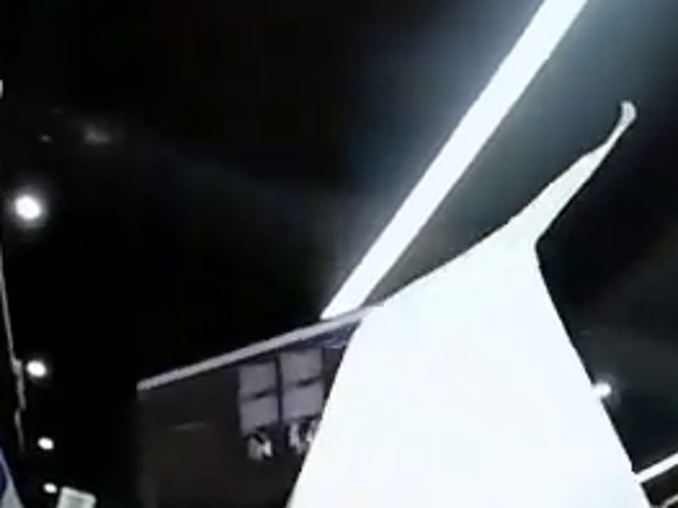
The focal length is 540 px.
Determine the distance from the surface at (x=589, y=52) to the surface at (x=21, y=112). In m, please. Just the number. 2.384
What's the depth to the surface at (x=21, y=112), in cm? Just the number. 209.6
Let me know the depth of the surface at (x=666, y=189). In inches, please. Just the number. 86.1
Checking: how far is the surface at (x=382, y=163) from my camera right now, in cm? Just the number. 231.1
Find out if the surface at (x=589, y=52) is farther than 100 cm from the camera yes
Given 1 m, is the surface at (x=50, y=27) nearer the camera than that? no
